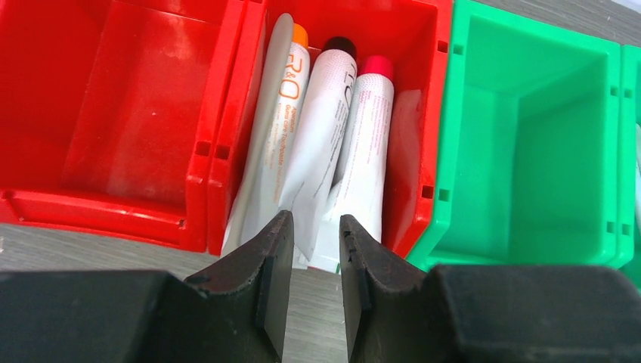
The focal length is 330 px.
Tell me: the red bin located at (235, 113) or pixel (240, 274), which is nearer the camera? pixel (240, 274)
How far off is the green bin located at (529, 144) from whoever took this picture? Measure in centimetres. 26.7 centimetres
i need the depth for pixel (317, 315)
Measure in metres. 0.239 metres
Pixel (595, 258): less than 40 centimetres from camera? yes
